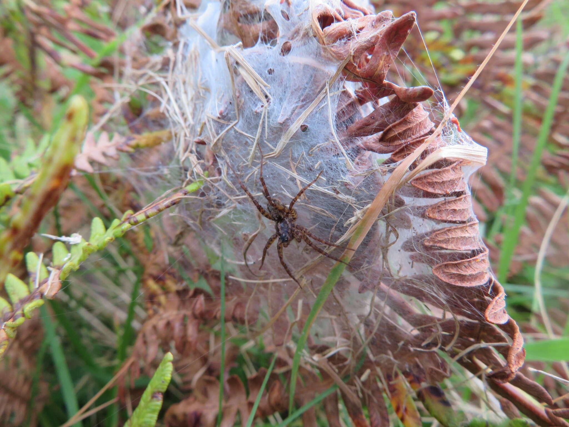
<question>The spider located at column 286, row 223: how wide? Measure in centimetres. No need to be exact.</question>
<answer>3cm wide.</answer>
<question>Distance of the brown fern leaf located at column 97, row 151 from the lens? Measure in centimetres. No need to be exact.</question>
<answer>The camera is 11cm from the brown fern leaf located at column 97, row 151.</answer>
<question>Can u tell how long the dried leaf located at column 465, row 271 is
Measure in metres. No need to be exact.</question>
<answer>It comes to about 0.01m.</answer>
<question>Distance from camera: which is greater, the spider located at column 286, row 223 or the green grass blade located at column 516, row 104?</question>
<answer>The more distant is the green grass blade.</answer>
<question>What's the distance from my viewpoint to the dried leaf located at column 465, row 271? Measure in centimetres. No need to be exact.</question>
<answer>8cm.</answer>
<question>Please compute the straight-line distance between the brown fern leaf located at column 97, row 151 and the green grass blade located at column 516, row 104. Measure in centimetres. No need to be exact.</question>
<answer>I'd say 12cm.</answer>
